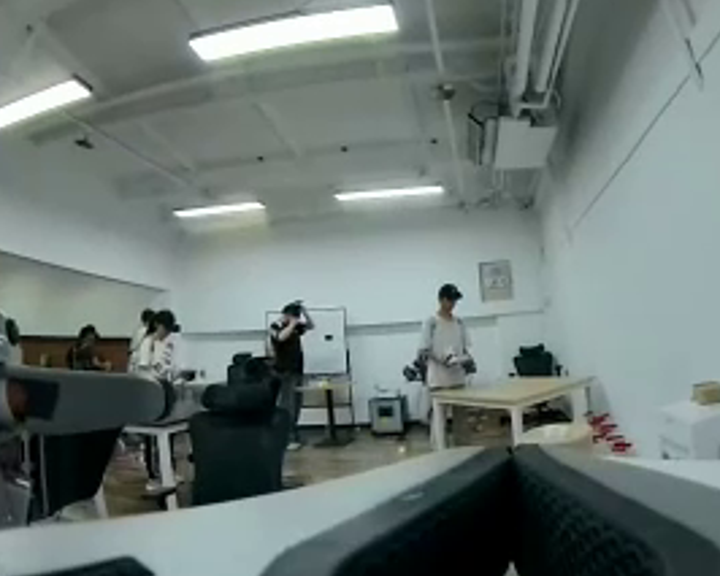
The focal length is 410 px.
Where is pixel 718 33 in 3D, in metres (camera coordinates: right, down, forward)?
(1.211, -0.923, 0.894)

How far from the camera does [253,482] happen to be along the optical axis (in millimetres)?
2223

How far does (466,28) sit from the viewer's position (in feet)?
9.628

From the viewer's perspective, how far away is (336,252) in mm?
6367

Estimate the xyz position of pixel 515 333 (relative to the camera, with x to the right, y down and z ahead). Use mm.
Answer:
(2193, 708, 5611)

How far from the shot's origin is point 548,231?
486.8 centimetres

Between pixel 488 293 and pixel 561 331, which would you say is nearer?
pixel 561 331

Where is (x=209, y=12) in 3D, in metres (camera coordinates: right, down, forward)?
(-1.346, -2.114, 2.977)

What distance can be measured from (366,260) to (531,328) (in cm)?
265.2

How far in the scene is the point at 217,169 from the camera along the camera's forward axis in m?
5.529

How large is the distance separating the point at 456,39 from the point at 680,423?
3.162 meters

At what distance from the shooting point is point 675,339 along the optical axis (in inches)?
63.60

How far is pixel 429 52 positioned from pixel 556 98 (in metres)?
1.190

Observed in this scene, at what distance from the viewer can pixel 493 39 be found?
2825 millimetres

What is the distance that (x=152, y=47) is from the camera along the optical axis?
11.070 feet

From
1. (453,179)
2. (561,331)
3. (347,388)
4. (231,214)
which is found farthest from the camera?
(231,214)

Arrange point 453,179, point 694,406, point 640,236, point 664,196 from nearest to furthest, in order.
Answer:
1. point 694,406
2. point 664,196
3. point 640,236
4. point 453,179

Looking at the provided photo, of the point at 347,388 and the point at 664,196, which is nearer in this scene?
the point at 664,196

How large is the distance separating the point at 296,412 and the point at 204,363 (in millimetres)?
2105

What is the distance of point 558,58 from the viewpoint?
2.044m

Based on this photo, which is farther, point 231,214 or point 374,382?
point 231,214

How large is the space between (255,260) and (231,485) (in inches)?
188.71

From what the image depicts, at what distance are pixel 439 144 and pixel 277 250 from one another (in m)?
3.151
